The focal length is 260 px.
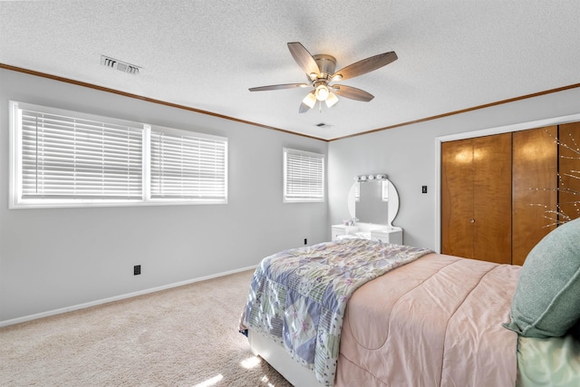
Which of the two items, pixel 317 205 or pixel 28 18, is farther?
pixel 317 205

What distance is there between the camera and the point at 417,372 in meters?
1.11

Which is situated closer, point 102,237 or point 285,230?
point 102,237

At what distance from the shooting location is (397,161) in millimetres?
4332

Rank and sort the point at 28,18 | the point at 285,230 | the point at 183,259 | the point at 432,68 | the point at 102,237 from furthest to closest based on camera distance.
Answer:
the point at 285,230 → the point at 183,259 → the point at 102,237 → the point at 432,68 → the point at 28,18

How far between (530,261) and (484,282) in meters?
0.53

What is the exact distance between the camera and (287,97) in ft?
10.3

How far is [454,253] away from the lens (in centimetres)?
376

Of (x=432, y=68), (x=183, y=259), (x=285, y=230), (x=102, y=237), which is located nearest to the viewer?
(x=432, y=68)

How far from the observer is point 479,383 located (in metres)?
0.95

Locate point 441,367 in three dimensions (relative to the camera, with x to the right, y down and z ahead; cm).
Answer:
(63, 72, 106)

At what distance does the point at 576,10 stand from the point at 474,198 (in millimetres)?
2388

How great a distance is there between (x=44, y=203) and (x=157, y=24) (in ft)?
7.14

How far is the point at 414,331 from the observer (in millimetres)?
1155

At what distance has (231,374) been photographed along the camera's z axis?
1.82 metres

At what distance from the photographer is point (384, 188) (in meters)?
4.48

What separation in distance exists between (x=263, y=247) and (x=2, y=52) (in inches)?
145

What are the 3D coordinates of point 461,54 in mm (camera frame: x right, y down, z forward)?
(1466, -1184, 2188)

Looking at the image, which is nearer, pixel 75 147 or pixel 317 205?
pixel 75 147

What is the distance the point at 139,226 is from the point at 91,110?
4.66 feet

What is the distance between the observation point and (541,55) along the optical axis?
2191 mm

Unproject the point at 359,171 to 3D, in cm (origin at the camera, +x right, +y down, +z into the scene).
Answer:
(132, -42, 489)

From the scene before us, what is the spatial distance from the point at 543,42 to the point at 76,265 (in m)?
4.78
